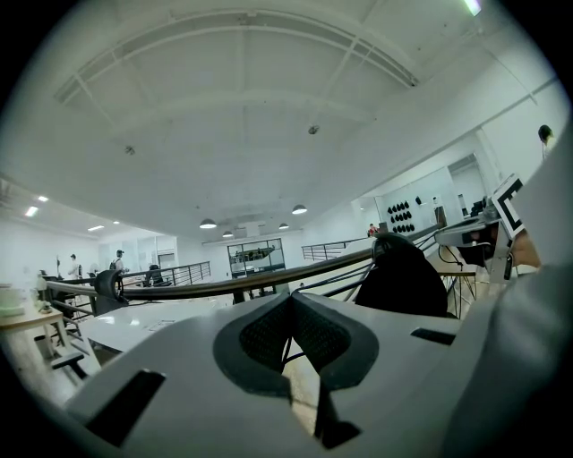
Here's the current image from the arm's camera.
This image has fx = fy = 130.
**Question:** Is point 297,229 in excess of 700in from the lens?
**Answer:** No.

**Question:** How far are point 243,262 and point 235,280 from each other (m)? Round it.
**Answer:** 6.45

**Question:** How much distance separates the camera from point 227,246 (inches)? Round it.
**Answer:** 265

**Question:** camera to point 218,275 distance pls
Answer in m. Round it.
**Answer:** 6.20

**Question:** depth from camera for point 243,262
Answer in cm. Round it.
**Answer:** 671

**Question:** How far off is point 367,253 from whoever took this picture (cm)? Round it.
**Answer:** 96

